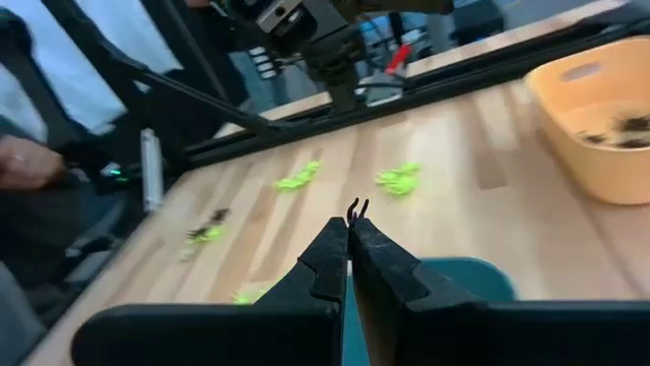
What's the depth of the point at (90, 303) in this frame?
Somewhere near 42.6 centimeters.
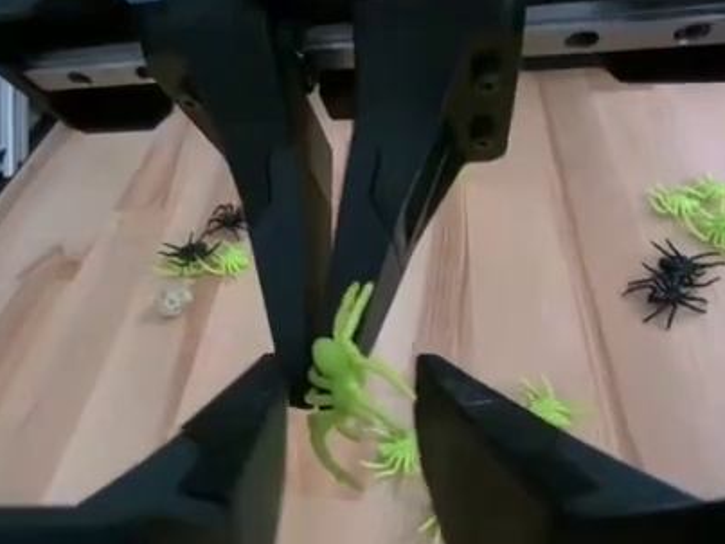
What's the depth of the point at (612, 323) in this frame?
Somewhere near 27.4 centimeters.
